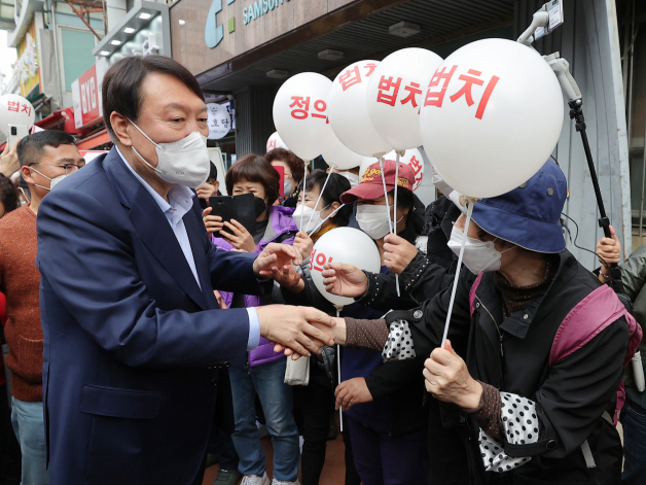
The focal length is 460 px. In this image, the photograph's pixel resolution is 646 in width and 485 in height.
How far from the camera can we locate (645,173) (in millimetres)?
4130

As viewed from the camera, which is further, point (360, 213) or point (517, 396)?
point (360, 213)

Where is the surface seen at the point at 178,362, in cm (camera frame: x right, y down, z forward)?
(-42, 35, 133)

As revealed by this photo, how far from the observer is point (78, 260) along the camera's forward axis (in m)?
1.29

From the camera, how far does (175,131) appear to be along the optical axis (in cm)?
154

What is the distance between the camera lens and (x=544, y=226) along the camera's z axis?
1436 millimetres

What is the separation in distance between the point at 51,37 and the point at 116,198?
2590cm

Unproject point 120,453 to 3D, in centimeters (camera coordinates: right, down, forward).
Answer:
(-62, 65, 140)

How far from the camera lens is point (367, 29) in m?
6.20

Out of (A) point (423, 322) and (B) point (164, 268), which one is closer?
(B) point (164, 268)

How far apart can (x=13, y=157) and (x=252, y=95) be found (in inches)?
245

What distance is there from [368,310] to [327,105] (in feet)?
4.40

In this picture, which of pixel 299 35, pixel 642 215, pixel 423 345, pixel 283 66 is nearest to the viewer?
pixel 423 345

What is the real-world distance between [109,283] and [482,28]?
5880 millimetres

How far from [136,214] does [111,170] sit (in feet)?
0.60

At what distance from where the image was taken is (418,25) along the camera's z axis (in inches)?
232

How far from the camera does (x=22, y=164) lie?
2.65 metres

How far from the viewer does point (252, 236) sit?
3122mm

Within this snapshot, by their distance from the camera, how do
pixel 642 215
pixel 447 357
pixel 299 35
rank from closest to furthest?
pixel 447 357 < pixel 642 215 < pixel 299 35

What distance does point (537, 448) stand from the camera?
131 centimetres

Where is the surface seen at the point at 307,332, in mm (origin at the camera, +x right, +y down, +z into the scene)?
(-53, 294, 1497)

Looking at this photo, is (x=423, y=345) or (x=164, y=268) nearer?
(x=164, y=268)

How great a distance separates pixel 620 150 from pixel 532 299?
2.71 m
